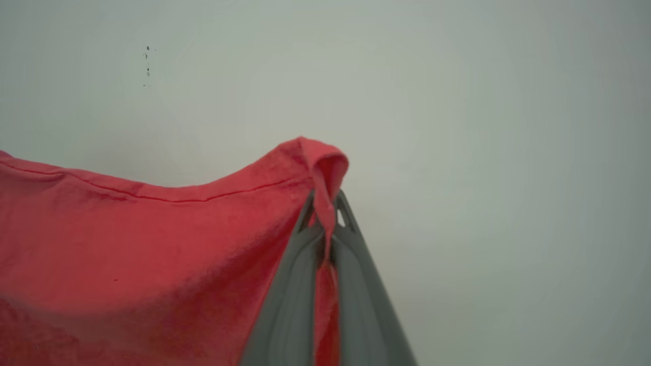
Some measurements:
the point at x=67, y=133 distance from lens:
35.5 centimeters
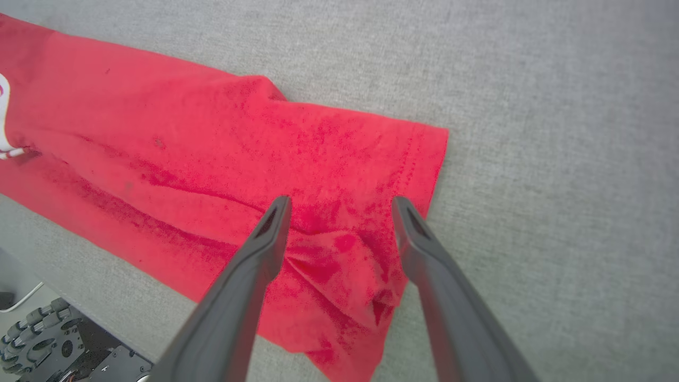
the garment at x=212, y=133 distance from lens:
15.3 centimeters
